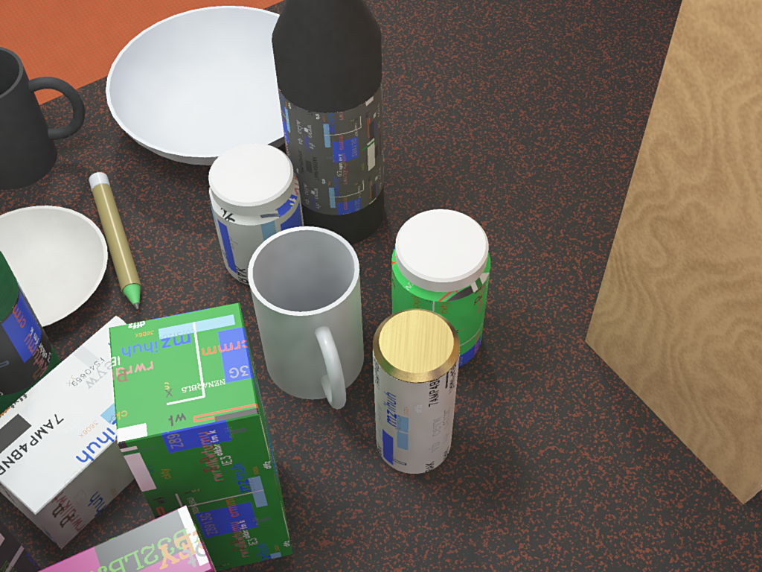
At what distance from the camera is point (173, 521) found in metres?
0.50

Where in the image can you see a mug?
(301, 337)

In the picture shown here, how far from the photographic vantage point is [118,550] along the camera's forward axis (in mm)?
490

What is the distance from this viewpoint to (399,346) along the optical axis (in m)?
0.59

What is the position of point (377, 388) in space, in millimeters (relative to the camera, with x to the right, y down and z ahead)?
(-2, 64, 612)

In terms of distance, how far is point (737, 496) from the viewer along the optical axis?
66.7 cm

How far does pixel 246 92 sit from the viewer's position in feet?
2.97

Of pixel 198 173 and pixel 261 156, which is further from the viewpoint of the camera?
pixel 198 173

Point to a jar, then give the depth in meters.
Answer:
[251, 201], 0.698 meters

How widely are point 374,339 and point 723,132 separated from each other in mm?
231

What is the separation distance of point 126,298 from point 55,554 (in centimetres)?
21.0

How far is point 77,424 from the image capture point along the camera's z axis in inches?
25.30

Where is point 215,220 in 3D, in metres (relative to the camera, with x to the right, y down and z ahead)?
(-0.125, -0.050, 0.734)

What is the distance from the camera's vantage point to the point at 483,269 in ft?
2.15

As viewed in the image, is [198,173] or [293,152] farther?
[198,173]

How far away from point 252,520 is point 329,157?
0.27 metres

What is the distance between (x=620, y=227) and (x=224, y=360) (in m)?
0.28

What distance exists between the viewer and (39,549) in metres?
0.66
